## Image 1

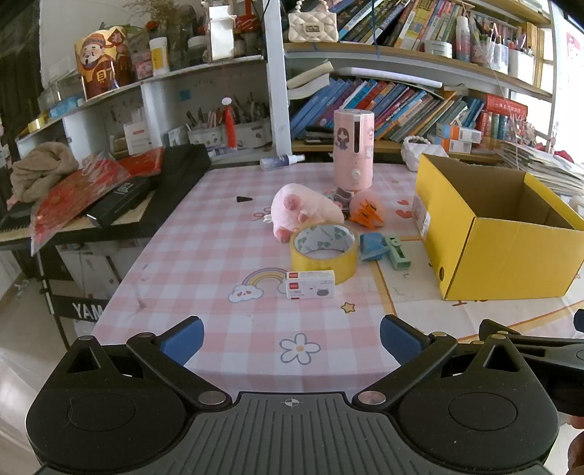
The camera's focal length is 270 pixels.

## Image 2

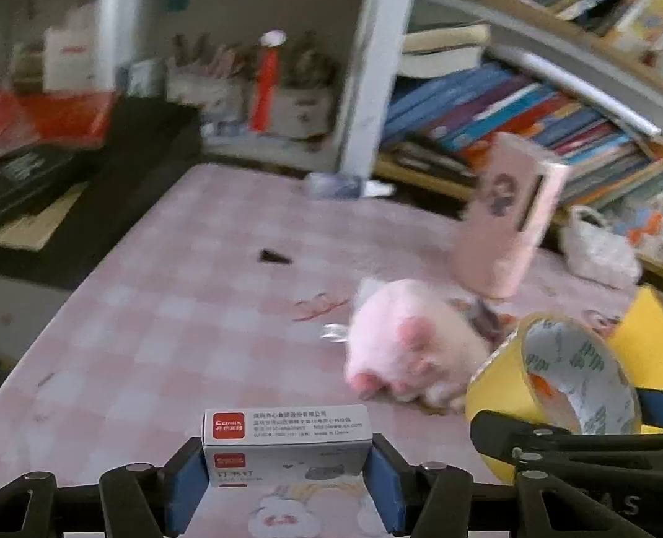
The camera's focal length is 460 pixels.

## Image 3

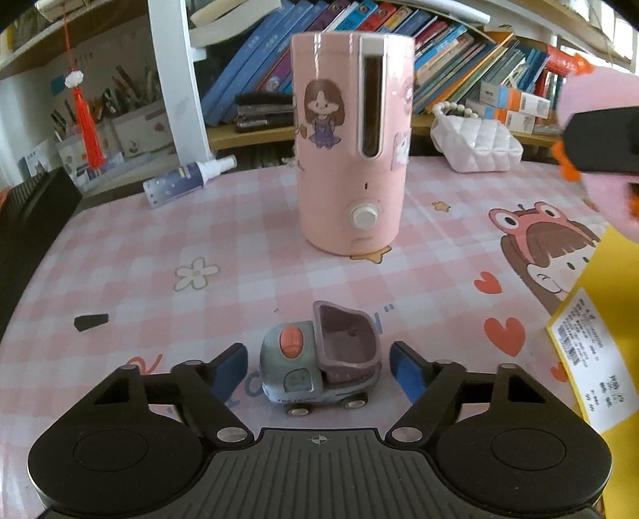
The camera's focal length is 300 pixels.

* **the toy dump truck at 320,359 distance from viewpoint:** 118mm
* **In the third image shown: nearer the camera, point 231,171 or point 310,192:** point 310,192
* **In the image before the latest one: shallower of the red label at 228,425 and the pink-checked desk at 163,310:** the red label
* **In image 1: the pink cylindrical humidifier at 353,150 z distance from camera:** 494mm
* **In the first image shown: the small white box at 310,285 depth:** 306mm
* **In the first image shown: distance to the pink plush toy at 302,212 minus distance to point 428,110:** -298mm
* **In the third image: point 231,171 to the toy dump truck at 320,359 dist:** 311mm
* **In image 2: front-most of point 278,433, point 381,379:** point 278,433
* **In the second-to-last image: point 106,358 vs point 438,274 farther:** point 438,274
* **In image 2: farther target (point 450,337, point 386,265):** point 386,265
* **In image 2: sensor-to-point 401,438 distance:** 294mm
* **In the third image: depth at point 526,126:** 405mm
